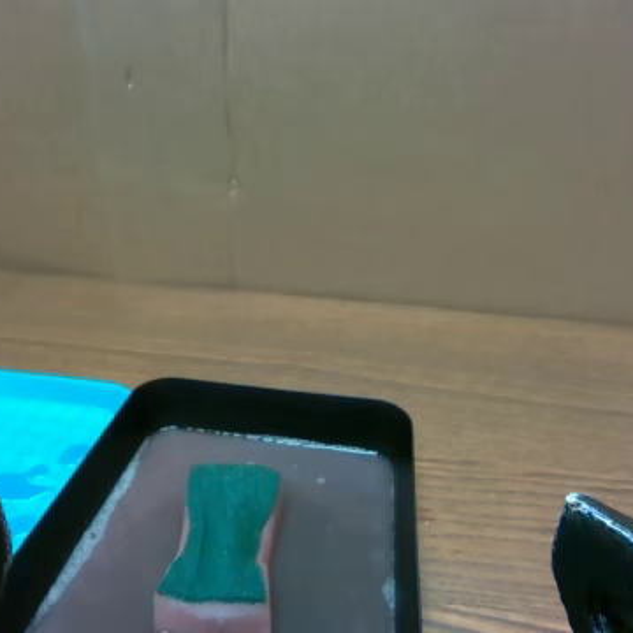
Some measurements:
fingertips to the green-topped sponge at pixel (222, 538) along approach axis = 14 centimetres
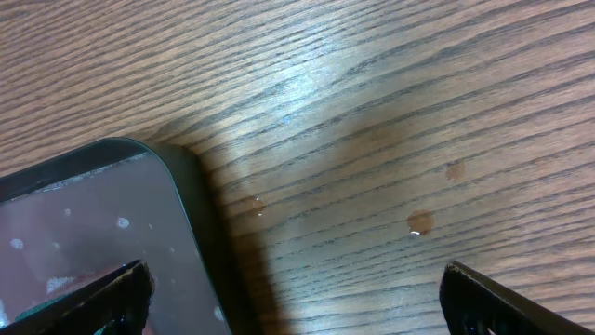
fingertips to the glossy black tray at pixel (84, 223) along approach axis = 8 centimetres
